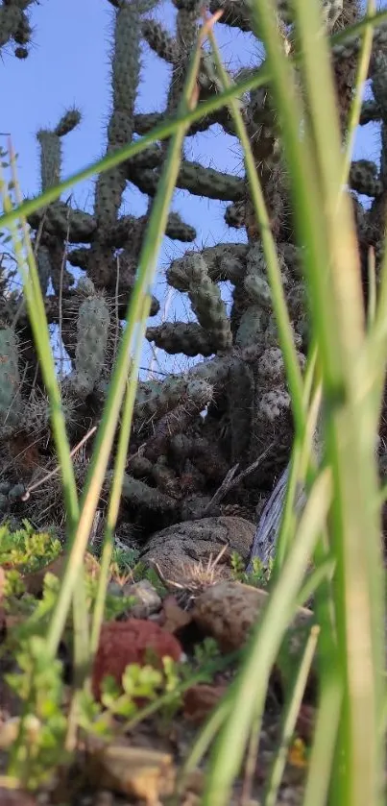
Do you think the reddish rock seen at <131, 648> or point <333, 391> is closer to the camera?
Point <333, 391>.
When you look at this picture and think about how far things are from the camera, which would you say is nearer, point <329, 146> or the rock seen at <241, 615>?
Point <329, 146>.
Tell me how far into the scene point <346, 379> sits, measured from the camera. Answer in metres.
0.428 meters.
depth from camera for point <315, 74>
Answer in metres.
0.417 meters.
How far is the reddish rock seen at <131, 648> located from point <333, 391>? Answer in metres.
0.307 meters.
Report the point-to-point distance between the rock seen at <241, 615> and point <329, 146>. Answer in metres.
0.403 meters.
